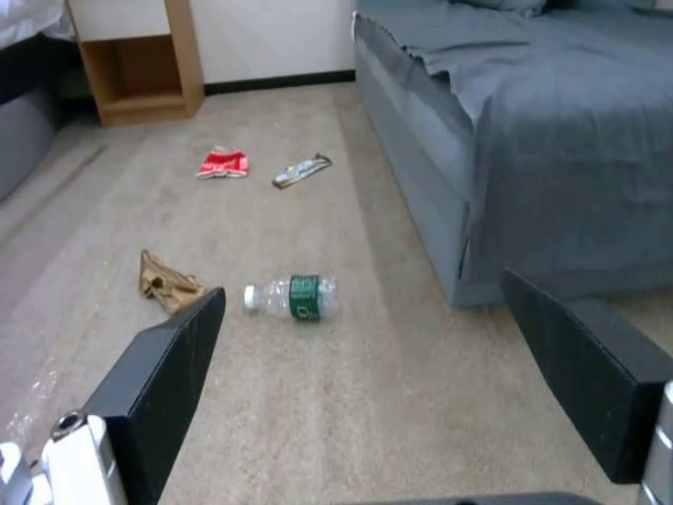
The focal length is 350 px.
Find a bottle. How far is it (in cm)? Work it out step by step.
Location: (305, 297)
Edge pixels: (244, 297), (336, 297)
Span in the image = 336 - 244 = 92 px
True span ≈ 17.6 cm
Depth = focal length × true span / span in the image = 350 × 17.6 / 92 = 67.0 cm
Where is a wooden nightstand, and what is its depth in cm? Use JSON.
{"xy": [139, 50], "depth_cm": 172.0}
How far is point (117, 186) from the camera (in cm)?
112.2
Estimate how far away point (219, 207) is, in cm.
98.8
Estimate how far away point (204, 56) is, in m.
1.786
